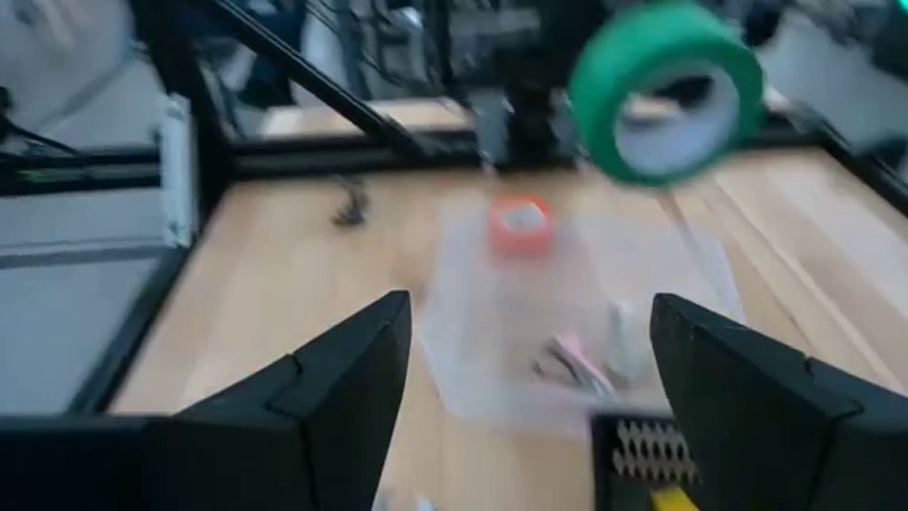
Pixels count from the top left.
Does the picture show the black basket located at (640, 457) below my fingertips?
Yes.
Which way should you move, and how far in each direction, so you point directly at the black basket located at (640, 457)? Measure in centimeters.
Right: 8.0cm, then down: 17.8cm.
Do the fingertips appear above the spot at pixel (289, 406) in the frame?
Yes.
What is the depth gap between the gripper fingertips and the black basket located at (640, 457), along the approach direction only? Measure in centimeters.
About 13.8cm.
